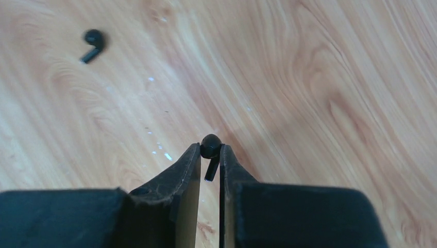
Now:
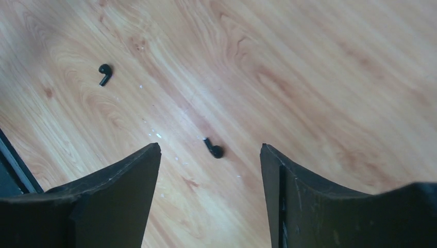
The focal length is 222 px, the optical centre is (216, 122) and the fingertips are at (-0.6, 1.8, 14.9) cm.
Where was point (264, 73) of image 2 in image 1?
[338, 103]
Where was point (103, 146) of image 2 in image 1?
[73, 154]
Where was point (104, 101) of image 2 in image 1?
[84, 87]
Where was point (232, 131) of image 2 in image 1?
[277, 171]
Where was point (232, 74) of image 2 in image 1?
[295, 93]
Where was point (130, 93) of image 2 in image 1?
[132, 85]
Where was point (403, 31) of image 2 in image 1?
out of view
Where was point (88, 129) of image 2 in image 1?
[50, 125]
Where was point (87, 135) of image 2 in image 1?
[48, 133]
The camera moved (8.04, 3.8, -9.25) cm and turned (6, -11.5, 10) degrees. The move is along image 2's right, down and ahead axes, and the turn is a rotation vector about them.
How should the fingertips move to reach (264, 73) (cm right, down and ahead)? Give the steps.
Same point in image 1: (338, 103)
Lens distortion: small
Without the rotation = (338, 103) rotated by (-6, 11.5, -10) degrees = (398, 97)
Parallax in x = 398 − 264 = 134 px
Pixels from centre = 398 − 216 = 182 px
Depth = (focal length × move right − pixels from centre × move ahead) ÷ parallax = (222 × 8.04 − 182 × (-9.25)) ÷ 134 = (1784.88 − (-1683.5)) ÷ 134 = 3468.38 ÷ 134 = 25.9 cm
Right of the camera = (x − centre x) × depth ÷ focal length = (264 − 216) × 25.9 ÷ 222 = 5.6 cm
Down from the camera = (y − centre y) × depth ÷ focal length = (73 − 122) × 25.9 ÷ 222 = -5.7 cm
From the fingertips = (right, down, depth) − fingertips = (5.6, -5.7, 25.9) − (-0.6, 1.8, 14.9) = (6.2, -7.5, 11.0) cm
Would the fingertips close on that exact spot? no
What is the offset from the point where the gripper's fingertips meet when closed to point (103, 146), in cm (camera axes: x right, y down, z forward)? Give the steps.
Same point in image 1: (73, 154)
Lens distortion: small
Without the rotation = (73, 154) rotated by (-6, 11.5, -10) degrees = (136, 193)
Parallax in y = 193 − 146 = 47 px
Pixels from centre = 193 − 122 = 71 px
Depth = (focal length × move down − pixels from centre × move ahead) ÷ parallax = (222 × 3.8 − 71 × (-9.25)) ÷ 47 = (843.6 − (-656.75)) ÷ 47 = 1500.35 ÷ 47 = 31.9 cm
Right of the camera ≈ -16.4 cm
Down from the camera ≈ 3.4 cm
From the fingertips = (right, down, depth) − fingertips = (-16.4, 3.4, 31.9) − (-0.6, 1.8, 14.9) = (-15.8, 1.6, 17.0) cm
Would the fingertips close on that exact spot? no
